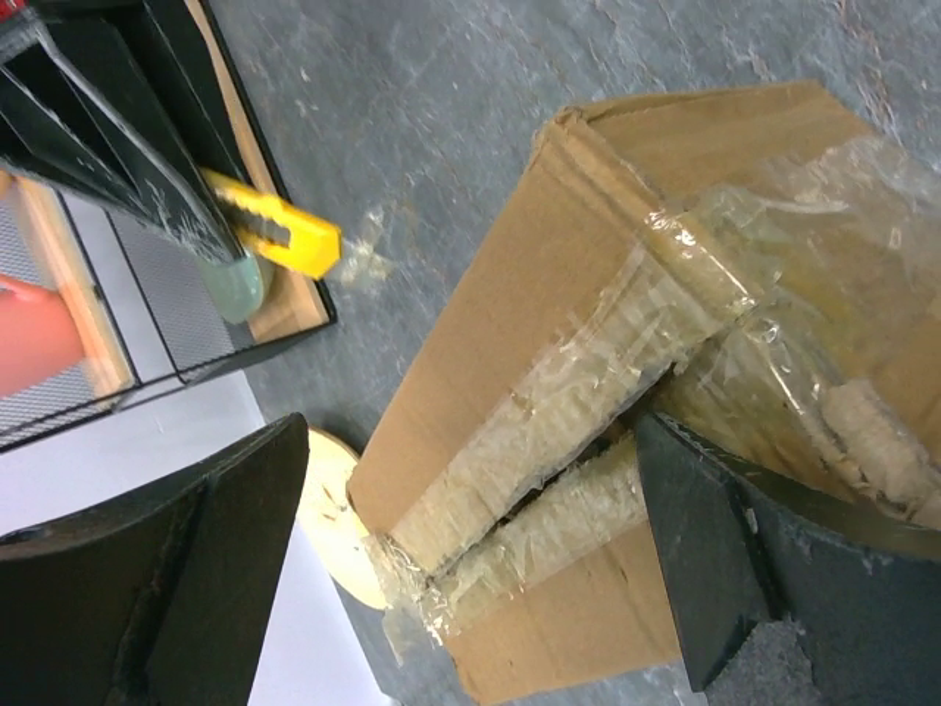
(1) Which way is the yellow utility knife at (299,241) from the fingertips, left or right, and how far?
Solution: Left by 6.1 cm.
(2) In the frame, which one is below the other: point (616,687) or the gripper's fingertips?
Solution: Point (616,687).
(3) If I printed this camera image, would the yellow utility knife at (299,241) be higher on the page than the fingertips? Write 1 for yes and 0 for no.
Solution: 1.
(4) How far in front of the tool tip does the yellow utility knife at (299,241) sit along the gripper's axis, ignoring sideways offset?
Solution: 7.7 cm.
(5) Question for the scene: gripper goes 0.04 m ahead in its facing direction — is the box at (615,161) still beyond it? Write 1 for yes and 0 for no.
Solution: 0
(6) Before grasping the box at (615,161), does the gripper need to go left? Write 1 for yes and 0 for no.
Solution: 0
